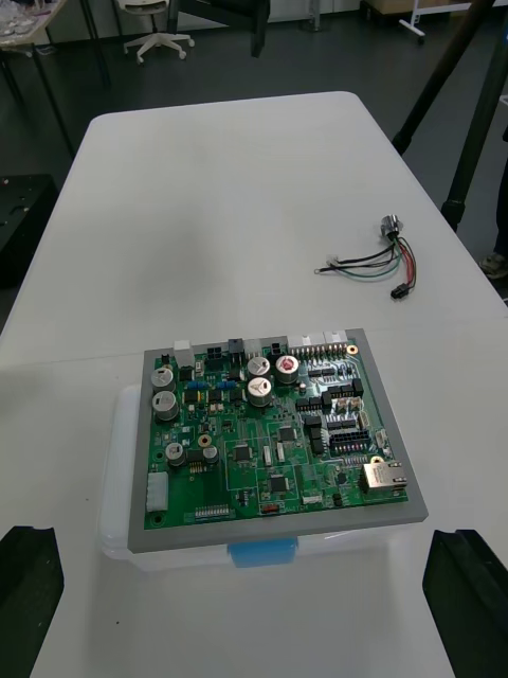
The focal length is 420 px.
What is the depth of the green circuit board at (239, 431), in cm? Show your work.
True span: about 17.0 cm
Opposite edges: (149, 441), (379, 417)
Span in the image = sqrt((379 - 149)^2 + (441 - 417)^2) = 231 px
Depth = focal length * true span / span in the image = 420 * 17.0 / 231 = 30.9 cm
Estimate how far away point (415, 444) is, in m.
0.445
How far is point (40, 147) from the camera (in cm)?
281.9
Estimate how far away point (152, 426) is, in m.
0.312
